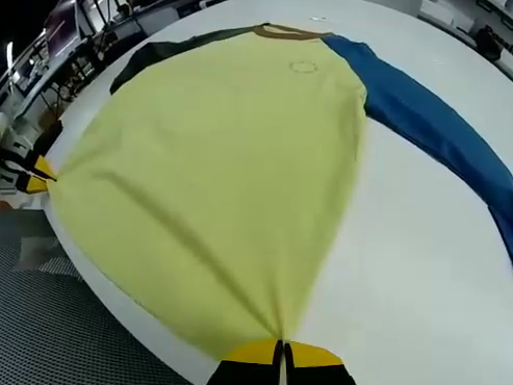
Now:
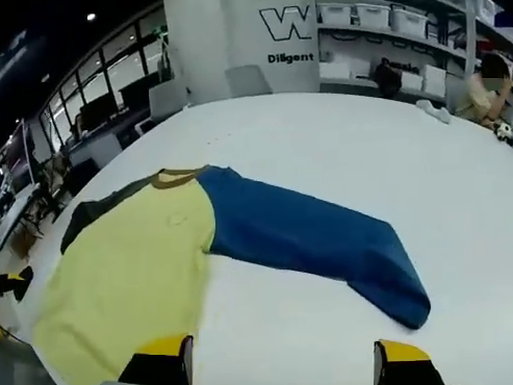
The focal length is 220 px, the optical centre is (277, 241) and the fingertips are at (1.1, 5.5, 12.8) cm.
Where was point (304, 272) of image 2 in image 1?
[456, 174]
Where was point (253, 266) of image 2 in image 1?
[411, 146]
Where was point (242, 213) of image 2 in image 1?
[391, 89]
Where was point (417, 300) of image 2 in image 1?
out of view
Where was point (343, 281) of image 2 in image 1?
[485, 202]
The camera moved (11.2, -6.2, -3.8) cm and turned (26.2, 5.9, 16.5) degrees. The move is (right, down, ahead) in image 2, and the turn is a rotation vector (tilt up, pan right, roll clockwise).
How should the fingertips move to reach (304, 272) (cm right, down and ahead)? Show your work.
Match in image 1: (456, 174)
Lens distortion: too large to triangulate
Estimated depth ≈ 22.6 cm
Right of the camera = (x - centre x) · depth / focal length = (304 - 277) · 22.6 / 220 = 2.8 cm
Down from the camera = (y - centre y) · depth / focal length = (272 - 241) · 22.6 / 220 = 3.2 cm
Offset = (right, down, depth) - fingertips = (2.8, 3.2, 22.6) - (1.1, 5.5, 12.8) = (1.7, -2.3, 9.8) cm
Between the fingers? no
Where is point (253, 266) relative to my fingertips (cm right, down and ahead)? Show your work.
Match in image 1: (411, 146)
Lens distortion: too large to triangulate
Estimated depth ≈ 23.6 cm
Right of the camera = (x - centre x) · depth / focal length = (253 - 277) · 23.6 / 220 = -2.6 cm
Down from the camera = (y - centre y) · depth / focal length = (266 - 241) · 23.6 / 220 = 2.7 cm
Offset = (right, down, depth) - fingertips = (-2.6, 2.7, 23.6) - (1.1, 5.5, 12.8) = (-3.7, -2.8, 10.8) cm
Between the fingers? no
